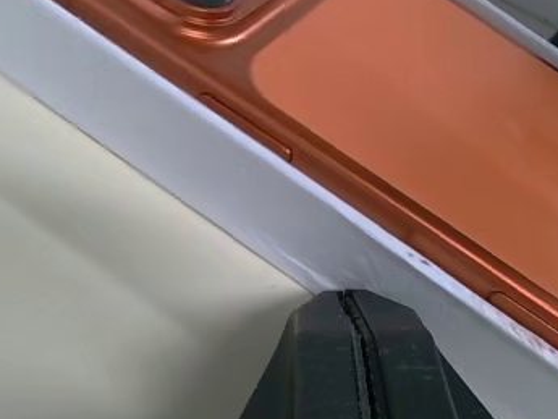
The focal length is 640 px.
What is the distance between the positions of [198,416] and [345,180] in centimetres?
4.0

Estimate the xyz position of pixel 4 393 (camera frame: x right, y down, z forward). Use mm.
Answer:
(-36, 24, 81)

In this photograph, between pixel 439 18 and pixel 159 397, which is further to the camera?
pixel 439 18

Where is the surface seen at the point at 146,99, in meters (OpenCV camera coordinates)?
(-0.020, -0.017, 0.098)

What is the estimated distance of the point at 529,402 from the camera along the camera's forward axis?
94 millimetres

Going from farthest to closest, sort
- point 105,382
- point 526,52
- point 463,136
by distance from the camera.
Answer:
point 526,52, point 463,136, point 105,382

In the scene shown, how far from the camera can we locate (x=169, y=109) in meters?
0.097

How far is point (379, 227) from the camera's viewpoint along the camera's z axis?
0.093m

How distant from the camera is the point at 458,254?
0.303 feet

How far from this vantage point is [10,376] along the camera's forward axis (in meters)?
0.083

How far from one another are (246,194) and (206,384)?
2.9 centimetres

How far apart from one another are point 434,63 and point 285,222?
51 mm

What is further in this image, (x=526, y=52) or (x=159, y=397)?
(x=526, y=52)

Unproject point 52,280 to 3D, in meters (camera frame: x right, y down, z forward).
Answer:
(-0.033, 0.010, 0.093)

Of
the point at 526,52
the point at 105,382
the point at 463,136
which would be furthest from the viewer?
the point at 526,52

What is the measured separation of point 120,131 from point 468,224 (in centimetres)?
5.7

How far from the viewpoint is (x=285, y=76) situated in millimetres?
103

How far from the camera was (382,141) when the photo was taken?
102 mm

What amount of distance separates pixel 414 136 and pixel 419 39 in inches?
1.31

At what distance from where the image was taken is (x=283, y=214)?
9.7cm

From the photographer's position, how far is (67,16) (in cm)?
9.7
